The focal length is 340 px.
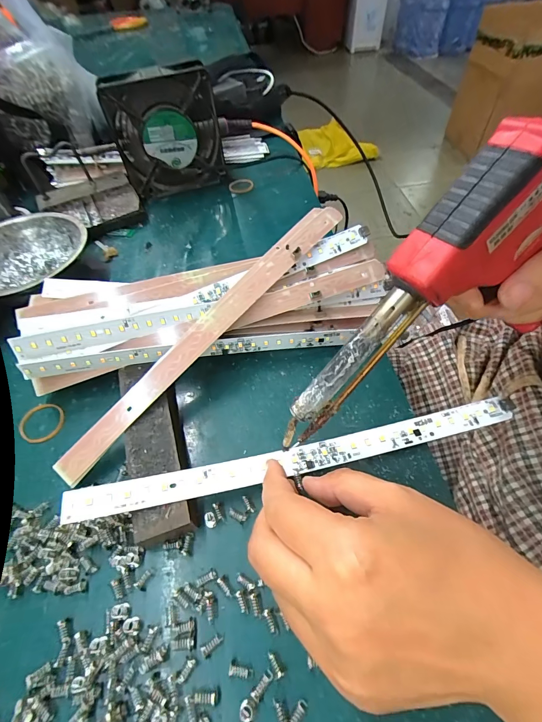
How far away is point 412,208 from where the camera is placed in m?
1.635

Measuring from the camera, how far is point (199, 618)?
18.0 centimetres

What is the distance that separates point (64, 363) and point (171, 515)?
13.6cm

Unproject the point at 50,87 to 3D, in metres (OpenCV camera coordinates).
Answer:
(-0.277, -0.343, 0.429)

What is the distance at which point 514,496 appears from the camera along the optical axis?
0.255 metres

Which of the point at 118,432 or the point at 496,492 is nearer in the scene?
the point at 118,432

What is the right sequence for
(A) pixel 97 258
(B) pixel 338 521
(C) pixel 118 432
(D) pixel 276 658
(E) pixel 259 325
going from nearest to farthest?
(B) pixel 338 521
(D) pixel 276 658
(C) pixel 118 432
(E) pixel 259 325
(A) pixel 97 258

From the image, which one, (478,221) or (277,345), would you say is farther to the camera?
(277,345)

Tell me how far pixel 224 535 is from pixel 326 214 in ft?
0.834

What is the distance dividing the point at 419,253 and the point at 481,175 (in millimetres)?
39

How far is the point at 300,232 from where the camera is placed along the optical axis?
28.0 centimetres

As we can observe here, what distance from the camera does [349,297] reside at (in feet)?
0.920

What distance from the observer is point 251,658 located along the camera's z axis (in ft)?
0.560

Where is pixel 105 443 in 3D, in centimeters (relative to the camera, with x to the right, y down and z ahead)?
(-10.9, 5.4, 22.6)

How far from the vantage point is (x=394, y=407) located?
0.246 meters

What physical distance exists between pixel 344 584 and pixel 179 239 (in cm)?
36.3

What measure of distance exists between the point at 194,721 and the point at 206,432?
0.145 metres

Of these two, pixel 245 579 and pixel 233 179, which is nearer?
pixel 245 579

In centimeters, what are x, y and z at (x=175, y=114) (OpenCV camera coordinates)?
(-10.9, -28.0, 39.0)

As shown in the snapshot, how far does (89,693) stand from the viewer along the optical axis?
163 millimetres

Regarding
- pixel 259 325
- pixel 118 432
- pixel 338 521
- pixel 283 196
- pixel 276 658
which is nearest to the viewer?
pixel 338 521

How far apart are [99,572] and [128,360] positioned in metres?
0.136

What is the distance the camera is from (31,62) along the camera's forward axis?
420 mm
